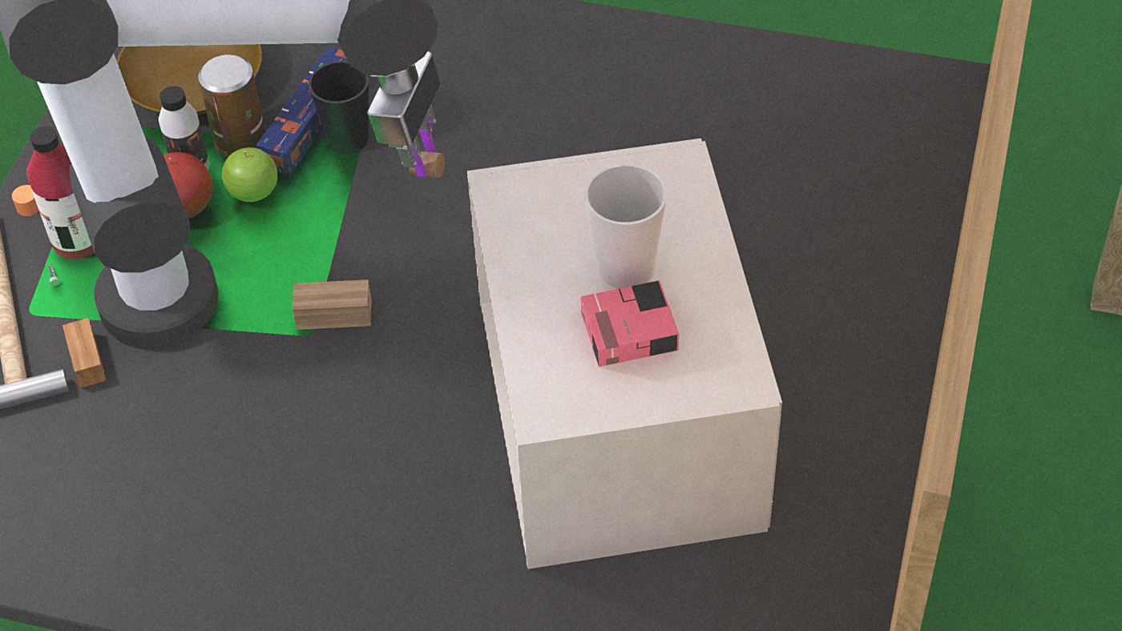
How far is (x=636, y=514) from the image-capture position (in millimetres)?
1993

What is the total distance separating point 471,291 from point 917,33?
1750 millimetres

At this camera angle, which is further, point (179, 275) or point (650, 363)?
point (179, 275)

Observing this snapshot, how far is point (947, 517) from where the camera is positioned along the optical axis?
10.003 ft

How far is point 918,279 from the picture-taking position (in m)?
2.275

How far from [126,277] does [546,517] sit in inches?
22.97

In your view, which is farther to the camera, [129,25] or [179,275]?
[179,275]

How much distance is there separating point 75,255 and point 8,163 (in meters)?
1.367

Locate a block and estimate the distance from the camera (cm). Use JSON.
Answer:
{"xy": [332, 304], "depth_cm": 222.9}

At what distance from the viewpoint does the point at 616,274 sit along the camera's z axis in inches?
77.37

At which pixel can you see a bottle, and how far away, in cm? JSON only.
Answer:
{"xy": [57, 195], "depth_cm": 224.7}

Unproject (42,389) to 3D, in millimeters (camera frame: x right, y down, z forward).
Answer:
(-587, 84, 2184)

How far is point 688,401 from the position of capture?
1893 mm

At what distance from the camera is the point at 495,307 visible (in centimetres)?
197.6

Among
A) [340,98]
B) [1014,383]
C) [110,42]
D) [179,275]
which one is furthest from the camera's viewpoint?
[1014,383]

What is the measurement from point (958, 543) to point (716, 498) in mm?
1136

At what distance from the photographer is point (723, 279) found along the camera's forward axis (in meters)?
1.990

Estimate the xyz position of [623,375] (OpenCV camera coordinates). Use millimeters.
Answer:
(62, 60, 1915)

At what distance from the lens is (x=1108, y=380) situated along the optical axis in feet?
10.528
